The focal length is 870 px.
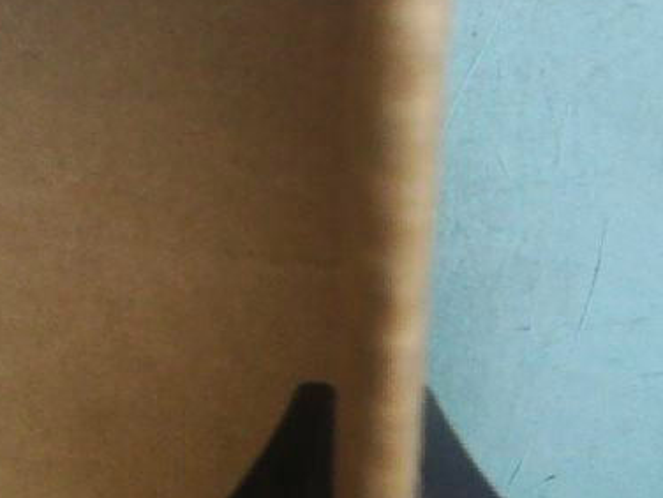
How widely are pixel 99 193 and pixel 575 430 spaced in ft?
0.75

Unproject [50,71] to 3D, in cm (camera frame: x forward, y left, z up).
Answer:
(15.3, 4.9, 3.1)

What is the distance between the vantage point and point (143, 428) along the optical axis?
17.2 cm

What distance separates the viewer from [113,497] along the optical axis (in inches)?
6.93

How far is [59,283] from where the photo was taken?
164mm

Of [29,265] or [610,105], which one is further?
[610,105]

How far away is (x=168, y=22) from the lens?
0.15 m

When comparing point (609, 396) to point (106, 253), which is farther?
point (609, 396)

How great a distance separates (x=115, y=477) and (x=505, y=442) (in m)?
0.19

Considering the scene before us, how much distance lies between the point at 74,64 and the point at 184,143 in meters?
0.02

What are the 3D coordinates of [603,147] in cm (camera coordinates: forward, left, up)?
(34.2, -10.8, 4.0)

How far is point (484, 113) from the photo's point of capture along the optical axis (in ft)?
1.13

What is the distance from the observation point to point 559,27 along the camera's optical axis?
0.35 meters

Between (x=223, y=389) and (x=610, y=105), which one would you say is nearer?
(x=223, y=389)

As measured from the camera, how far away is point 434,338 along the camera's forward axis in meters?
0.33

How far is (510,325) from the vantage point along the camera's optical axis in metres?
0.33

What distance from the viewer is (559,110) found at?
0.34 meters

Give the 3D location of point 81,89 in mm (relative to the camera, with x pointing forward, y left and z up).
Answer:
(153, 44, 28)

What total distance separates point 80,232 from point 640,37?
10.45 inches

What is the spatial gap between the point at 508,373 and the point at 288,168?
198mm
